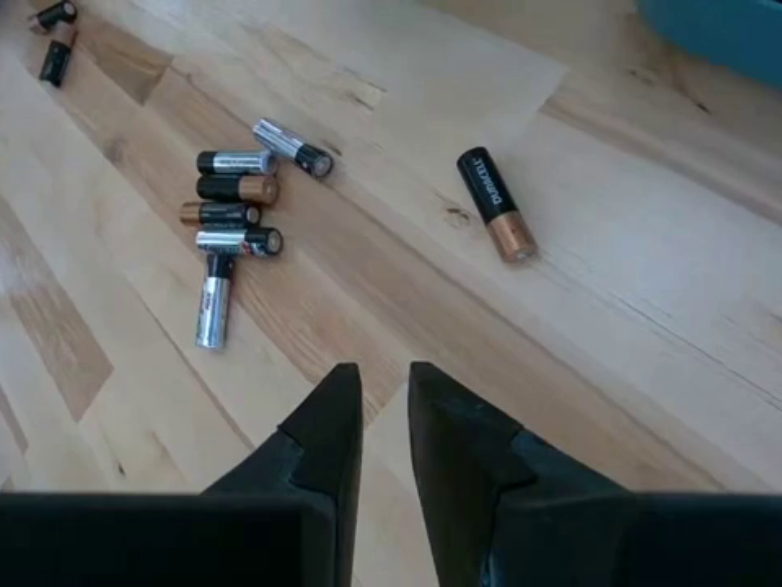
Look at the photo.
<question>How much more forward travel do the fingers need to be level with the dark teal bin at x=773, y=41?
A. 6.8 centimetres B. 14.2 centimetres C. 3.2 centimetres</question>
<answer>A. 6.8 centimetres</answer>
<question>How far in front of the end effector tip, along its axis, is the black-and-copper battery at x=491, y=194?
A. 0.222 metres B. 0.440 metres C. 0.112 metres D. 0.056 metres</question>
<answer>C. 0.112 metres</answer>
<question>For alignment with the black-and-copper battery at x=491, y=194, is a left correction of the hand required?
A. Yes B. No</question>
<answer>B. No</answer>
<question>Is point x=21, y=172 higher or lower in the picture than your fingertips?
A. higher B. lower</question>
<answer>A. higher</answer>
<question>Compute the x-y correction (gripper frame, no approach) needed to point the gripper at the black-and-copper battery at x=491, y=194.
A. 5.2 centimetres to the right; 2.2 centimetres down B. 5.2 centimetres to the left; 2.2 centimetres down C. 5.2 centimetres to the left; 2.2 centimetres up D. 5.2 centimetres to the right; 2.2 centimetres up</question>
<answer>D. 5.2 centimetres to the right; 2.2 centimetres up</answer>
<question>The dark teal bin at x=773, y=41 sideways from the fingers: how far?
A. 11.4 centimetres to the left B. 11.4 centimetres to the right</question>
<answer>B. 11.4 centimetres to the right</answer>
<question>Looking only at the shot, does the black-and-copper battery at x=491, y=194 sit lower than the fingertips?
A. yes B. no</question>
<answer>B. no</answer>
